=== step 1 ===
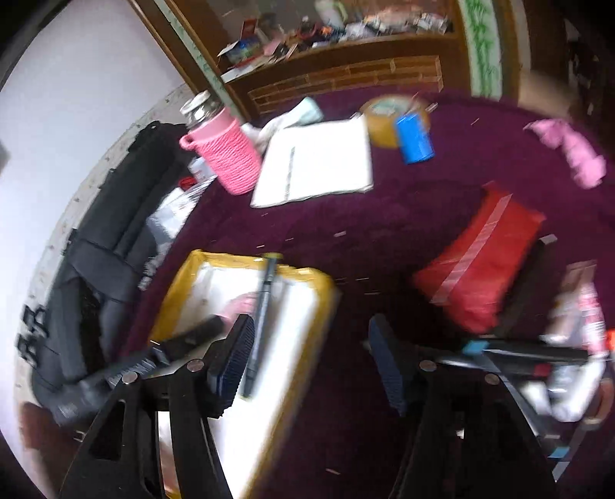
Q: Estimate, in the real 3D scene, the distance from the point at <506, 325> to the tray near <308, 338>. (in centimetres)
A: Roughly 17.4 cm.
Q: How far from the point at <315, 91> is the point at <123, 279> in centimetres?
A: Roughly 125.5 cm.
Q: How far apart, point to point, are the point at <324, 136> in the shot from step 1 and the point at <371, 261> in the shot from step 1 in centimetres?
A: Roughly 25.0 cm.
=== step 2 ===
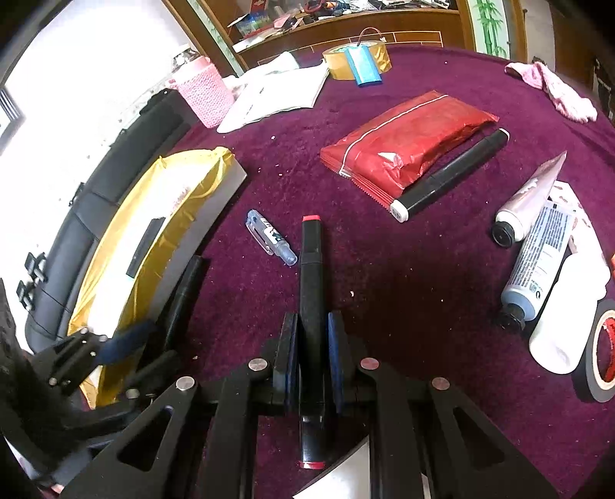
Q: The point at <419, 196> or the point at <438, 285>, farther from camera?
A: The point at <419, 196>.
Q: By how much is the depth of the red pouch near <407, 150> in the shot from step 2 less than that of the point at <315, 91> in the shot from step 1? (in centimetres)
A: 76.7 cm.
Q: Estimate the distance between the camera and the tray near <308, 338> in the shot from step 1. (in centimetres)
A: Roughly 17.7 cm.
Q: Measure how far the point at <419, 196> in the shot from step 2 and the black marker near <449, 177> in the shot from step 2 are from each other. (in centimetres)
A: Roughly 3.3 cm.
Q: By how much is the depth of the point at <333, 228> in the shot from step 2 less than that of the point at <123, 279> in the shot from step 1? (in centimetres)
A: 68.3 cm.
